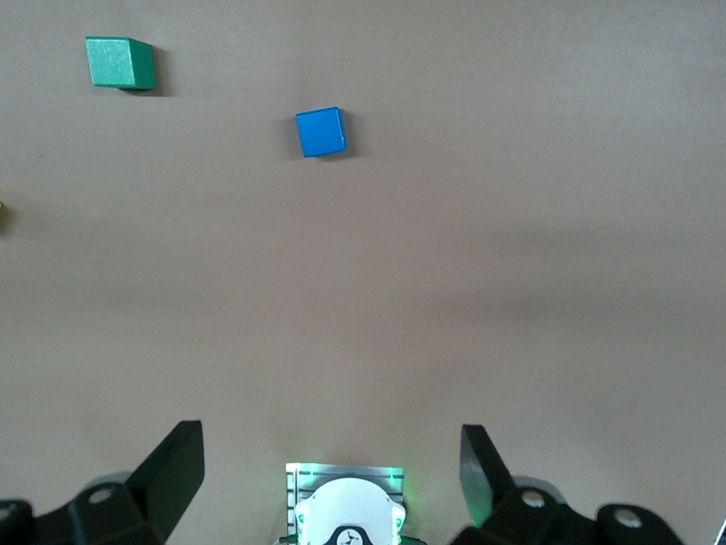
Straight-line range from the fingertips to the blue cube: 0.412 m.
